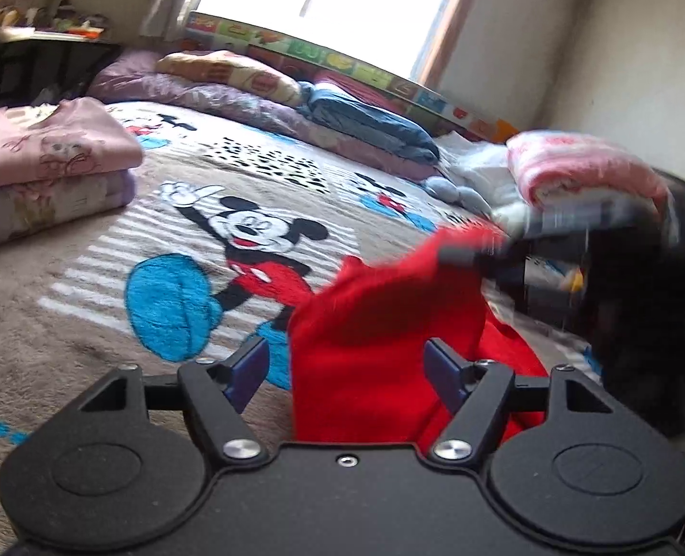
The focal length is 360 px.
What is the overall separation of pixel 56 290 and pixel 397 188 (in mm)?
956

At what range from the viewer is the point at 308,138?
1.165 meters

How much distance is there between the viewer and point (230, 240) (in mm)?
377

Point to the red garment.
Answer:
[374,337]

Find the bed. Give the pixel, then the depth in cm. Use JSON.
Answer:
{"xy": [59, 337], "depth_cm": 17.4}

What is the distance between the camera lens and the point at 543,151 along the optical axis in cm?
100.1

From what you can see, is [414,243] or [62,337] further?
[414,243]

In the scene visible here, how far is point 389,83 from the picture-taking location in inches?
60.89

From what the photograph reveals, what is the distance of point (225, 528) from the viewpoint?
0.141ft

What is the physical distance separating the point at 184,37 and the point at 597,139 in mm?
1799

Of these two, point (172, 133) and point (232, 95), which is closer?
point (172, 133)

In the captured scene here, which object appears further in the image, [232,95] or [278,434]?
[232,95]

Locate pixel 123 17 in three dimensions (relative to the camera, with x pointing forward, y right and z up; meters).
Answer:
(1.124, -1.071, 1.236)

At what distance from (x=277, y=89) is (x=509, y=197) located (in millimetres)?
975

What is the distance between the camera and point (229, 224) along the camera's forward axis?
0.411 m

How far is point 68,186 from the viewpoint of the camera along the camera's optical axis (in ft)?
0.860

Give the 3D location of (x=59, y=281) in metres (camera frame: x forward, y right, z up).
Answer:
(0.211, -0.219, -0.006)

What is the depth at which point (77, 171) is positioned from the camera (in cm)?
26.3

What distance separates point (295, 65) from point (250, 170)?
3.633ft
